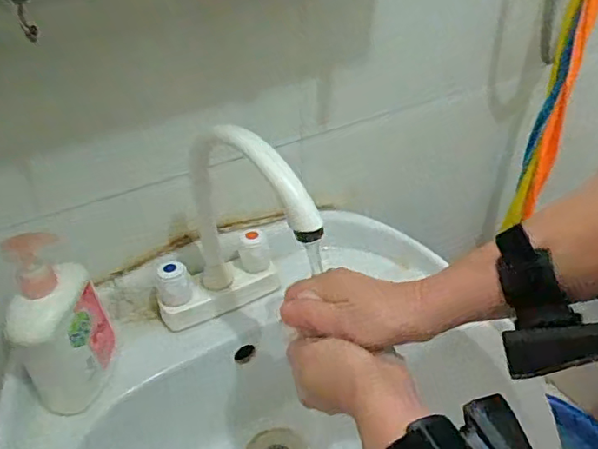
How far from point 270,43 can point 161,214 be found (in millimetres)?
228

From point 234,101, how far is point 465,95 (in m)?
0.372

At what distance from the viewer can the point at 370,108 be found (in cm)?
70.2

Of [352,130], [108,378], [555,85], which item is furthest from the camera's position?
[555,85]

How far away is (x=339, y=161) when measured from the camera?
715mm

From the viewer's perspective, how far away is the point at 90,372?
556 millimetres

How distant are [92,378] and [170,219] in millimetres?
193

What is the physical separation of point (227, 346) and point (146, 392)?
0.097 m

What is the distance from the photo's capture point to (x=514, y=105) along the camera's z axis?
0.863 m

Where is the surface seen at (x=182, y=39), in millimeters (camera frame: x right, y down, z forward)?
(-112, -178, 524)

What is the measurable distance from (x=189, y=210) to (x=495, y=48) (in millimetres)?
490

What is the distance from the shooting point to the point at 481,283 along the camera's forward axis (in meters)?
0.404

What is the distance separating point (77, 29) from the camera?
462mm

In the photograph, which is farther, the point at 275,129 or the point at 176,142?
the point at 275,129

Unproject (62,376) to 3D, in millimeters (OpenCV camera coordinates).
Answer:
(-238, 153, 547)

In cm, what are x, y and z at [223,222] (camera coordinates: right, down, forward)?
(-9.4, -0.2, 67.9)

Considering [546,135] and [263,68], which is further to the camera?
[546,135]

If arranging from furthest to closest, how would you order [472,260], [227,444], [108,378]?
[227,444] → [108,378] → [472,260]

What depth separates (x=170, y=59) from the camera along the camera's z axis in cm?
53.4

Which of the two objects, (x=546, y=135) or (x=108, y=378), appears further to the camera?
(x=546, y=135)

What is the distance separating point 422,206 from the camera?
81.8 centimetres

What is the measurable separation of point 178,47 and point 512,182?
62.8 cm

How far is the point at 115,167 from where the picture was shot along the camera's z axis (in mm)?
566
